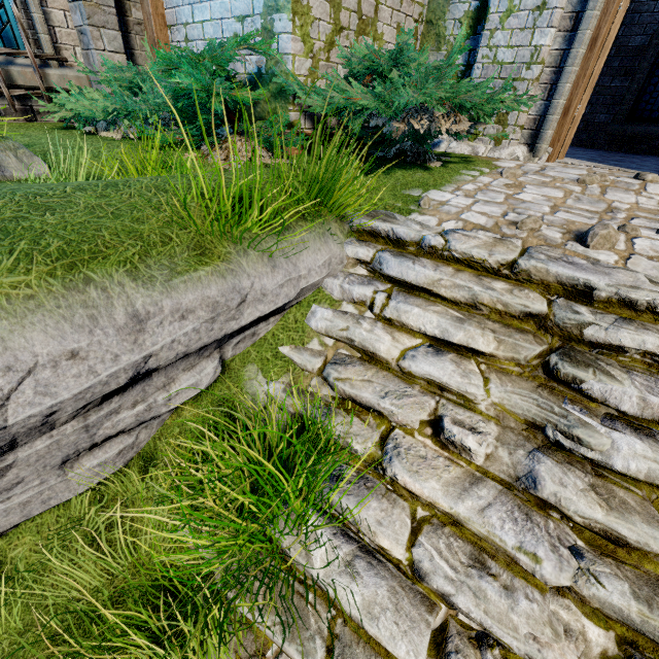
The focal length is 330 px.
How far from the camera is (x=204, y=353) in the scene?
7.38 feet

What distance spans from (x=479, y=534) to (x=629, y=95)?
10.8 meters

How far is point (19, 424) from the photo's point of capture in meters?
1.43

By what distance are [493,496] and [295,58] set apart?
4.96m

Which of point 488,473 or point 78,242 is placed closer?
point 78,242

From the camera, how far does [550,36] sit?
4.44 meters

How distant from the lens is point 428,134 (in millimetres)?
4203

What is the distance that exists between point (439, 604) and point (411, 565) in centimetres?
22

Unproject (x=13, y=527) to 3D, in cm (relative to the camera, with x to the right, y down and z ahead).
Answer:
(-202, 127, 211)

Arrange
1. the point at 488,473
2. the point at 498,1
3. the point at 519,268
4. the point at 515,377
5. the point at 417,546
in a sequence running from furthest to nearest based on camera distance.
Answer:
the point at 498,1, the point at 519,268, the point at 515,377, the point at 488,473, the point at 417,546

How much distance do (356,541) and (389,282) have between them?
6.68 ft

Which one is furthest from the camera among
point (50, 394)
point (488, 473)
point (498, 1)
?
point (498, 1)

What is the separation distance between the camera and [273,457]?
208 cm

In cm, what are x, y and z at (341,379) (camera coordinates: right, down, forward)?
(9, 38, 250)

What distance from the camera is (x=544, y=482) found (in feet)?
6.12

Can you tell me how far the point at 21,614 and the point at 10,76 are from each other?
229 inches

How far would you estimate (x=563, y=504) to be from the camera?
1.83m

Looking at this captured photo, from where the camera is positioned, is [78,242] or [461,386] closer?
[78,242]

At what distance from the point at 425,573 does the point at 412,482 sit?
461 millimetres

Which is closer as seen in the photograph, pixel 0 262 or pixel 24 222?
pixel 0 262

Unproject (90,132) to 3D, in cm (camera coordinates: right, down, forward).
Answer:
(-314, -258, 432)

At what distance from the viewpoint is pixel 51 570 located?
2.09m

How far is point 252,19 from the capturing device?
13.4 feet
